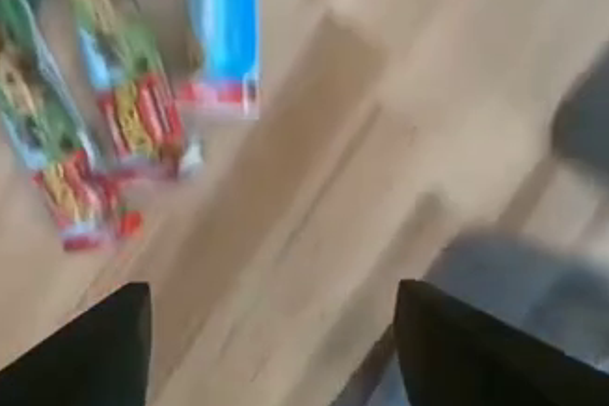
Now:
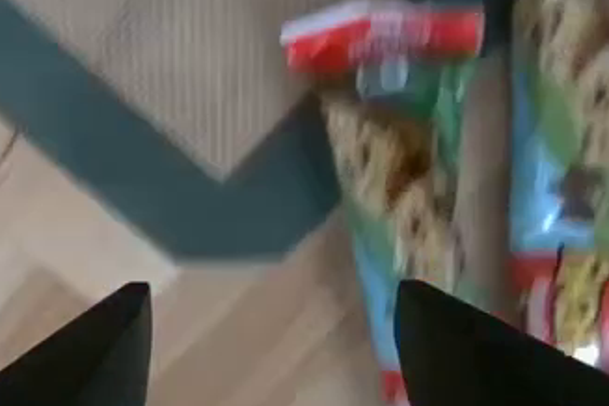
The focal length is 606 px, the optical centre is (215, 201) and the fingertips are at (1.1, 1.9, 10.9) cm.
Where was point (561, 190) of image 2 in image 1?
[98, 49]
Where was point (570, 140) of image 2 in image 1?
[91, 20]
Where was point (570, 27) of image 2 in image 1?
out of view
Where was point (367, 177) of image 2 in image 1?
out of view
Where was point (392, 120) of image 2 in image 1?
out of view
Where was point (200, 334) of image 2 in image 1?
out of view
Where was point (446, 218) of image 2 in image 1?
[31, 73]
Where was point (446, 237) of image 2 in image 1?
[28, 79]
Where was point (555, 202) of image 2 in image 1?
[100, 58]
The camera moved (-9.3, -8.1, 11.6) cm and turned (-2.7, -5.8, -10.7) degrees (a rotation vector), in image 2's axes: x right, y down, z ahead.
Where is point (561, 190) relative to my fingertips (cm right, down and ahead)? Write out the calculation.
Same point in image 1: (98, 49)
Lens distortion: small
Without the rotation = (98, 49) rotated by (2.7, 5.8, 10.7) degrees = (192, 7)
Parallax in x = 192 - 561 = -369 px
Pixels from centre = 192 - 215 = -23 px
Depth = (focal length * move right - pixels from centre * move ahead) / parallax = (606 * (-9.3) - (-23) * 11.6) / (-369) = (-5635.8 - (-266.8)) / (-369) = -5369 / (-369) = 14.6 cm
Right of the camera = (x - centre x) * depth / focal length = (561 - 215) * 14.6 / 606 = 8.3 cm
Down from the camera = (y - centre y) * depth / focal length = (190 - 201) * 14.6 / 606 = -0.3 cm
From the fingertips = (right, down, depth) - fingertips = (8.3, -0.3, 14.6) - (1.1, 1.9, 10.9) = (7.2, -2.2, 3.7) cm
If I closed now, would that point be between the fingertips? no
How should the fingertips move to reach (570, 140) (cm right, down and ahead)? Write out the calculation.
Same point in image 1: (91, 20)
Lens distortion: small
Without the rotation = (91, 20) rotated by (2.7, 5.8, 10.7) degrees = (190, -23)
Parallax in x = 190 - 570 = -380 px
Pixels from centre = 190 - 215 = -25 px
Depth = (focal length * move right - pixels from centre * move ahead) / parallax = (606 * (-9.3) - (-25) * 11.6) / (-380) = (-5635.8 - (-290)) / (-380) = -5345.8 / (-380) = 14.1 cm
Right of the camera = (x - centre x) * depth / focal length = (570 - 215) * 14.1 / 606 = 8.3 cm
Down from the camera = (y - centre y) * depth / focal length = (140 - 201) * 14.1 / 606 = -1.4 cm
From the fingertips = (right, down, depth) - fingertips = (8.3, -1.4, 14.1) - (1.1, 1.9, 10.9) = (7.2, -3.3, 3.2) cm
If I closed now, would that point be between the fingertips? no
